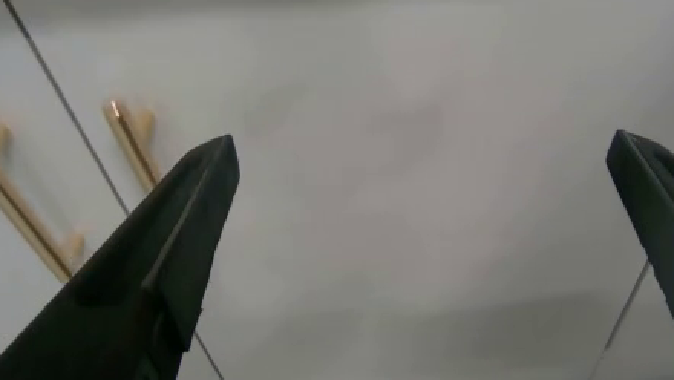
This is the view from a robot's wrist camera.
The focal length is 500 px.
**So how far away from us is the point at (420, 308) in this picture? Answer in a sentence.**
The distance between the lens and the point at (420, 308) is 0.411m.

**i need the depth for the point at (478, 36)
Answer in a sentence.**
From the look of it, the point at (478, 36) is 0.228m from the camera.

**distance from camera to the point at (66, 137)? Answer in a sentence.**
The depth of the point at (66, 137) is 0.256m.

**Between the point at (618, 60) and the point at (129, 244), which is further from where the shot was taken? Answer in a sentence.**
Of the two, the point at (129, 244) and the point at (618, 60), the farther is the point at (618, 60).

